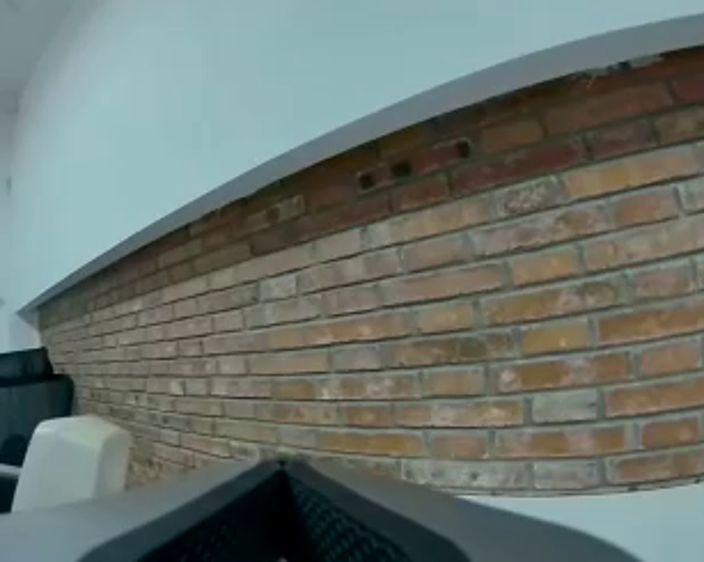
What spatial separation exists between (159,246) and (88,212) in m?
0.334

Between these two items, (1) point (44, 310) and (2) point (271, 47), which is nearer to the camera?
(2) point (271, 47)

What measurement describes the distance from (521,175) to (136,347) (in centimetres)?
123.5

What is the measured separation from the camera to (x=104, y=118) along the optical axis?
3.213ft

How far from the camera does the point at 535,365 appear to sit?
1.792 ft

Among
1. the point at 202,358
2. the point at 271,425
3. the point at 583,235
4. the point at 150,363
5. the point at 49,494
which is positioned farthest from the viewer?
the point at 150,363

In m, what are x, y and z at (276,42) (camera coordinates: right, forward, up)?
(-0.140, 0.630, 0.495)

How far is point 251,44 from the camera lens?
662mm

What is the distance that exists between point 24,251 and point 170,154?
152.5 centimetres

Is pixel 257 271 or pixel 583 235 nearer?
pixel 583 235

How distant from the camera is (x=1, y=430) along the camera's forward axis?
3.469 ft

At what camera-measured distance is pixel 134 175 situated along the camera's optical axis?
2.807 feet

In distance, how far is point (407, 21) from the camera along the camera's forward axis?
1.674 ft

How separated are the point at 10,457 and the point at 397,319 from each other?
1.879 meters

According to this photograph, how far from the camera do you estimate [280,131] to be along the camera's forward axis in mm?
618

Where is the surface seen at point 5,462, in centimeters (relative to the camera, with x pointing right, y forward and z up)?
(-160.1, 101.7, -85.6)

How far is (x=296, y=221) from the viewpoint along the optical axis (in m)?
0.766

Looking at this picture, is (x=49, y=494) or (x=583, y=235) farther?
(x=583, y=235)

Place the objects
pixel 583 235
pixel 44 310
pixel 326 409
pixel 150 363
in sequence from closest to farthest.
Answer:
pixel 583 235 → pixel 326 409 → pixel 150 363 → pixel 44 310

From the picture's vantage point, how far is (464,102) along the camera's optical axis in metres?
0.547

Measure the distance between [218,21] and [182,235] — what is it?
1.961 feet

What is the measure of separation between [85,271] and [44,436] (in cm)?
133.9

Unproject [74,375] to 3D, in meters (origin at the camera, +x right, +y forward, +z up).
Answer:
(-1.381, 1.366, -0.469)
